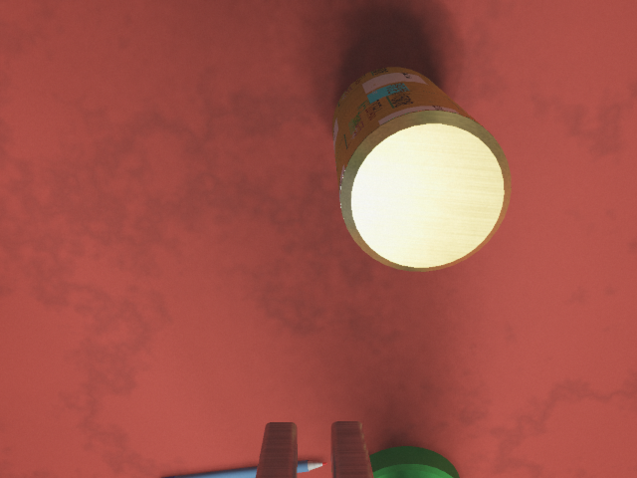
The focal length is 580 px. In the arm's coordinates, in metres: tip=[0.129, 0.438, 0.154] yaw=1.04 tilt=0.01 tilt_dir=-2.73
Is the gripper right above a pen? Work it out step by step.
Pen: at (248, 471)
Spot straight below the gripper: (314, 153)
Error right in the picture ~ -0.052 m
Error up in the picture ~ -0.241 m
Picture right, in the arm's axes = (cos(yaw), sin(yaw)) = (cos(1.04), sin(1.04)) = (0.506, 0.862)
Picture up, in the arm's axes = (-sin(yaw), cos(yaw)) = (-0.862, 0.506)
Move = error right * picture right + error up * picture up = -0.052 * (0.506, 0.862) + (-0.241) * (-0.862, 0.506) = (0.181, -0.167) m
Goal = tip + move = (0.129, 0.438) + (0.181, -0.167) = (0.310, 0.271) m
Distance to move = sqrt(0.181**2 + (-0.167)**2) = 0.246 m
Lined up (within 0.02 m)? 0.246 >= 0.02, so no
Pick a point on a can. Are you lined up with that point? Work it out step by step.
Can: at (416, 172)
Spot straight below the gripper: (314, 153)
Error right in the picture ~ 0.039 m
Error up in the picture ~ 0.027 m (measured in the arm's xy plane; from this camera angle, the point appears below the landing spot)
Picture right, in the arm's axes = (cos(yaw), sin(yaw)) = (cos(1.04), sin(1.04)) = (0.506, 0.862)
Picture up, in the arm's axes = (-sin(yaw), cos(yaw)) = (-0.862, 0.506)
Move = error right * picture right + error up * picture up = 0.039 * (0.506, 0.862) + 0.027 * (-0.862, 0.506) = (-0.004, 0.047) m
Goal = tip + move = (0.129, 0.438) + (-0.004, 0.047) = (0.125, 0.485) m
Distance to move = sqrt((-0.004)**2 + 0.047**2) = 0.047 m
Lined up (within 0.02 m)? 0.047 >= 0.02, so no
